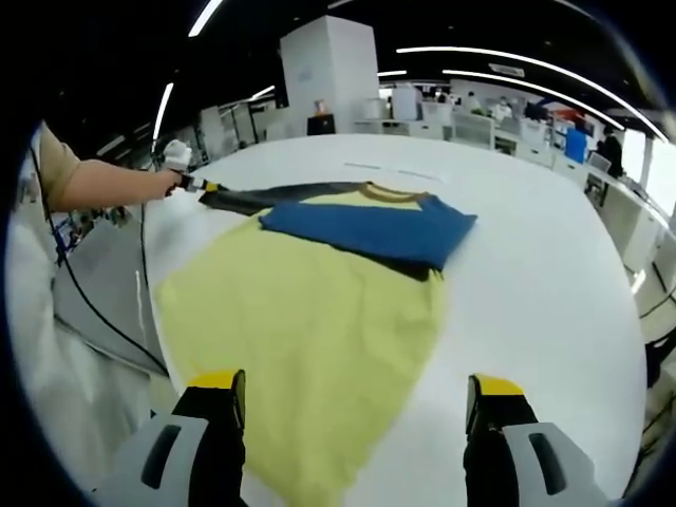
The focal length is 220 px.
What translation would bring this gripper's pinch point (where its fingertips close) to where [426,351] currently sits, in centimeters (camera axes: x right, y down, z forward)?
(4.7, 0.6, 2.4)

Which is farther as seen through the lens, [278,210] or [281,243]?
[278,210]

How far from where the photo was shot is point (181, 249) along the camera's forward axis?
348 mm

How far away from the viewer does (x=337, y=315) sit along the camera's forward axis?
0.18 m

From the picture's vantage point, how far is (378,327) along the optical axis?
162 millimetres

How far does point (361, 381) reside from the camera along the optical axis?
0.13 metres

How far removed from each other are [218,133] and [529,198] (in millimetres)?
6039

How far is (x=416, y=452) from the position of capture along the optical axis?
98mm

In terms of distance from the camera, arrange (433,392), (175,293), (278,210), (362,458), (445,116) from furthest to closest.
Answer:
(445,116) > (278,210) > (175,293) > (433,392) > (362,458)

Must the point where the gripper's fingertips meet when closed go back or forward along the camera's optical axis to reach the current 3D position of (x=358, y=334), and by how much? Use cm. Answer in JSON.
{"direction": "forward", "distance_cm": 3.2}

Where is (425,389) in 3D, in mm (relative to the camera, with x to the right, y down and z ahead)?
(53, 83, 132)

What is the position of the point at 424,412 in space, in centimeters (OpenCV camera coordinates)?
(4.9, 9.4, 11.8)

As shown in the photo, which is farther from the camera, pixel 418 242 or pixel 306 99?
pixel 306 99

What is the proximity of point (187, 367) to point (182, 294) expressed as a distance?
4.45 inches

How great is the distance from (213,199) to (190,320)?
0.41m

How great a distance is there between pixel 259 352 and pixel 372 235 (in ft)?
0.59

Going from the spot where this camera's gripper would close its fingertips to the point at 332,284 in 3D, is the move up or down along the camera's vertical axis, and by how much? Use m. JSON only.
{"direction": "up", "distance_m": 0.041}

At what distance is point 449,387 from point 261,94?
6140 mm

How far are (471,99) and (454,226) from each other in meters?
5.91

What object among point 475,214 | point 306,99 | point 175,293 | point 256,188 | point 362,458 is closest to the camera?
point 362,458

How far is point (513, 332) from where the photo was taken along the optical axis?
0.501 ft

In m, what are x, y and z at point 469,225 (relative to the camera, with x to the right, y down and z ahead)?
(0.169, -0.060, 0.277)

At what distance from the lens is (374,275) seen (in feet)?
0.69

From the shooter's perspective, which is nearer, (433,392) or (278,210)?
(433,392)

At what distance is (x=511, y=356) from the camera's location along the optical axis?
0.449ft

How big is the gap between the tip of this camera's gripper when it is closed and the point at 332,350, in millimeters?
35

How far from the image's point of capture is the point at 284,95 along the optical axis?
2849 mm
